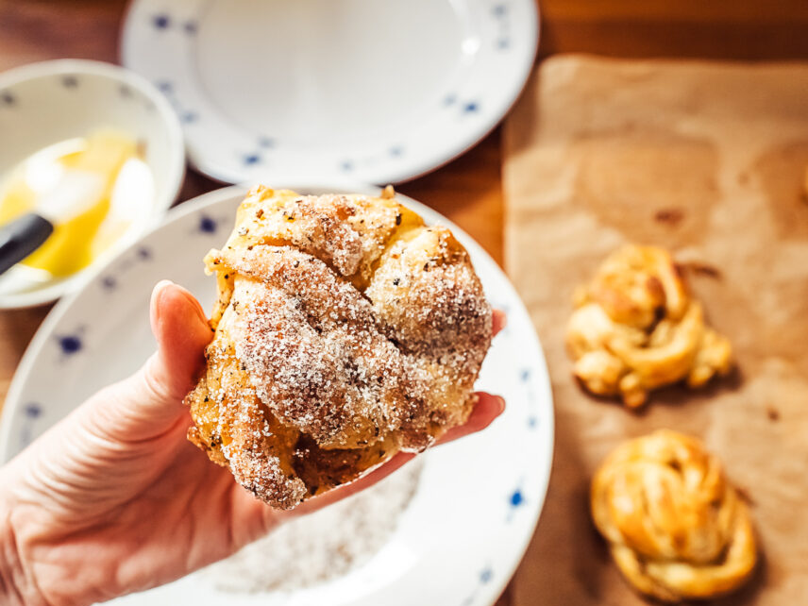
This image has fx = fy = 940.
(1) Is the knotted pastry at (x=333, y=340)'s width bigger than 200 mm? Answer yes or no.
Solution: no
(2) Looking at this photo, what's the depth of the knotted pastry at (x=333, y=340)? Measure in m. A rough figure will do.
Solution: 0.26 m, roughly.
